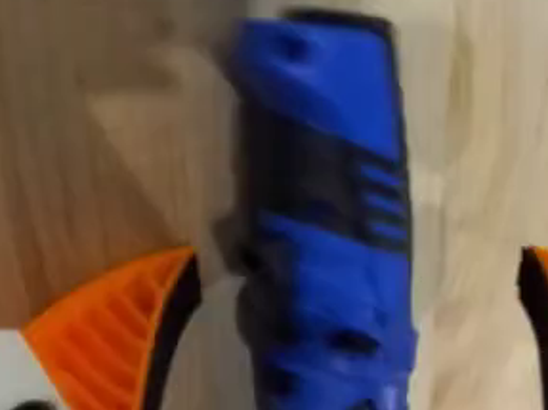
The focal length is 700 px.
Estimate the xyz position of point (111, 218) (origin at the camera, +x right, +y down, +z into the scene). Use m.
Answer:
(-0.042, 0.004, 0.189)

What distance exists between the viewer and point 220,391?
0.227 m

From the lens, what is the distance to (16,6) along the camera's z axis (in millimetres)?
161

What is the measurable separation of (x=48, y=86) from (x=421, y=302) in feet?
0.501

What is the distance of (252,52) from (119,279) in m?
0.073

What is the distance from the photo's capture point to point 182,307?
7.59 inches

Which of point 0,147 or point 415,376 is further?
point 415,376

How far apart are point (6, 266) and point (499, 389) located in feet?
0.711

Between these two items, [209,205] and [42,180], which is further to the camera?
[209,205]

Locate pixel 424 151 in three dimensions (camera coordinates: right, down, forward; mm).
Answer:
(51, -18, 232)

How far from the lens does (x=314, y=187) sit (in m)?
0.168

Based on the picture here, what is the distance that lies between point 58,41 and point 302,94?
0.191ft

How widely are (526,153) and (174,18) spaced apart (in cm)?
14.5

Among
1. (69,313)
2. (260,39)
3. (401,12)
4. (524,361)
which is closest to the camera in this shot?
(260,39)

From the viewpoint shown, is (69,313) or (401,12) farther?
(401,12)

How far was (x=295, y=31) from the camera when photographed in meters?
0.157

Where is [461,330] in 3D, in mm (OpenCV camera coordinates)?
(75, 51, 274)

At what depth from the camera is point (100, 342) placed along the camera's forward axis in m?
0.176

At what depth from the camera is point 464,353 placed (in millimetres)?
281

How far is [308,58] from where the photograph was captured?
0.158 m

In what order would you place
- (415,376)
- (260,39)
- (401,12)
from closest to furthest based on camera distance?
1. (260,39)
2. (401,12)
3. (415,376)

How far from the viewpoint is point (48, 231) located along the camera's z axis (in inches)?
7.19
